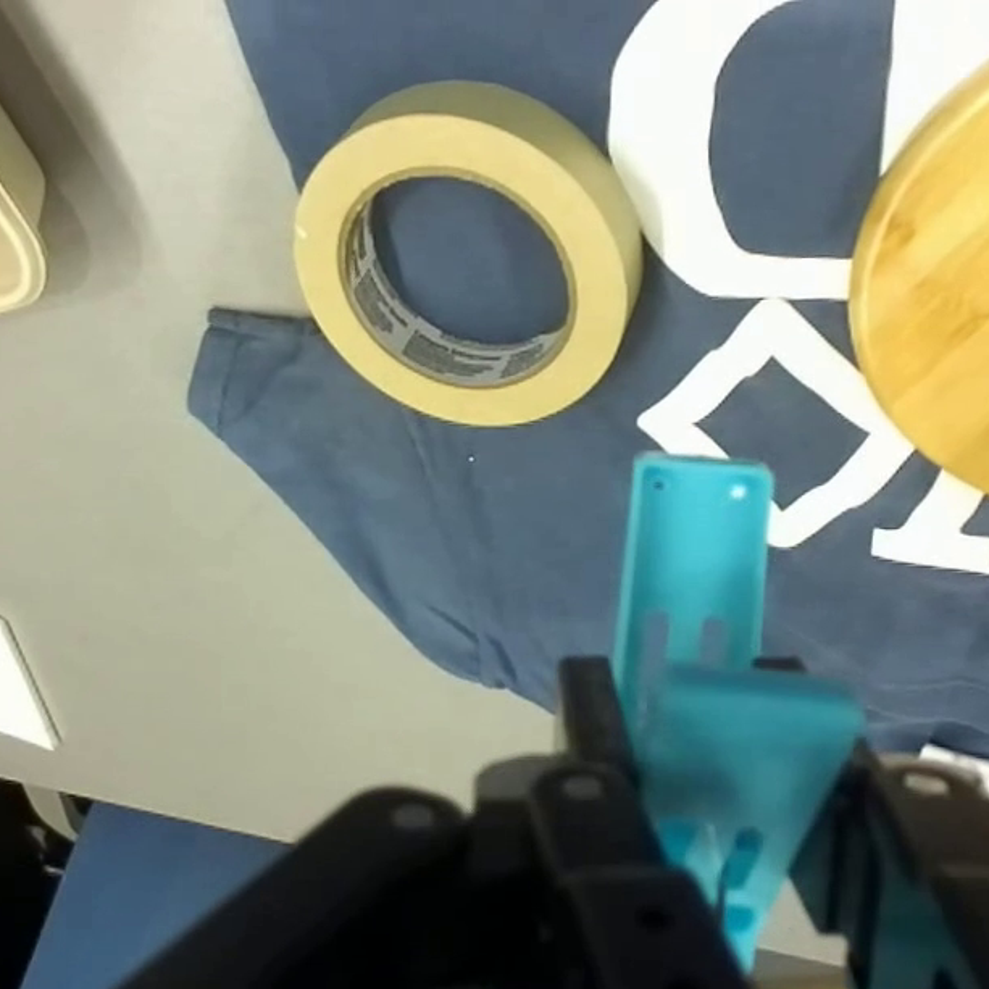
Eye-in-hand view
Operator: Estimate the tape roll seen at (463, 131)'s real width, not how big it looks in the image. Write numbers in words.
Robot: four inches
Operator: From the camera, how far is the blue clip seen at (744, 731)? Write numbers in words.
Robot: six inches
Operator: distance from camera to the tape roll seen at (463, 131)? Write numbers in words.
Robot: fourteen inches
